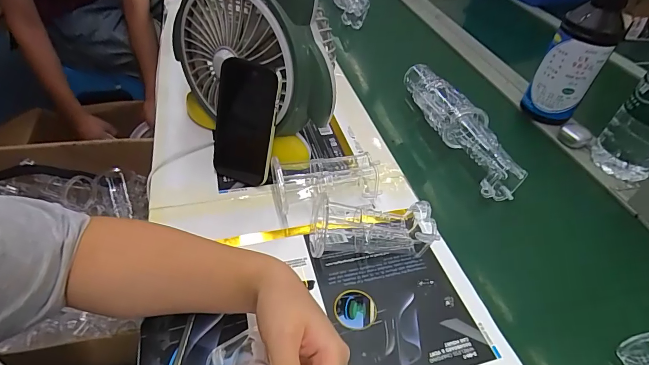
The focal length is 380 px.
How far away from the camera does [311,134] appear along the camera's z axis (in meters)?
0.577

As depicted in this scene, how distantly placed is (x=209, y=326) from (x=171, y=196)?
18.5 centimetres

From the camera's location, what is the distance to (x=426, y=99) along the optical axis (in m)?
0.595

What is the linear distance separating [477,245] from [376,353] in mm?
252

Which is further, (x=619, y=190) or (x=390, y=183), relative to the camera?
(x=619, y=190)

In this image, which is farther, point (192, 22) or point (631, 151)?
point (631, 151)

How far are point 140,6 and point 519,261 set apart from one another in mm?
1192

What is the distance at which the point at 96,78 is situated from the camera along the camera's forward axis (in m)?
1.187

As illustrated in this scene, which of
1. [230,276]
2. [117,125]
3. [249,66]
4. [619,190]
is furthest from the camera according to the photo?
[117,125]

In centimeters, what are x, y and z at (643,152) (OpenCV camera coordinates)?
(46.1, -4.4, 54.4)

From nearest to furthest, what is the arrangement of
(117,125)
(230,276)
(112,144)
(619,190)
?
(230,276)
(619,190)
(112,144)
(117,125)

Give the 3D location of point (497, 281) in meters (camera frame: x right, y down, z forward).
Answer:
(0.243, 0.139, 0.528)

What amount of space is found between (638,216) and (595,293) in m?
0.143

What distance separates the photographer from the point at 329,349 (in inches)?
9.97

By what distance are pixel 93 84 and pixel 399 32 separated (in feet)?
3.178

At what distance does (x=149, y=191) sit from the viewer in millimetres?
477

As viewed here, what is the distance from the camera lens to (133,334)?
0.471 metres

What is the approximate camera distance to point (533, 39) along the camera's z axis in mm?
1146

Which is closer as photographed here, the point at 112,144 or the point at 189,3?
the point at 189,3

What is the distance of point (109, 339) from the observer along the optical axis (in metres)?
0.466

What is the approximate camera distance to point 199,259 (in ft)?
1.073

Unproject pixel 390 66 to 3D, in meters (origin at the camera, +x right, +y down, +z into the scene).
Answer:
(0.212, -0.375, 1.219)

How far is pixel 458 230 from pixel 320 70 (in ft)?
0.959
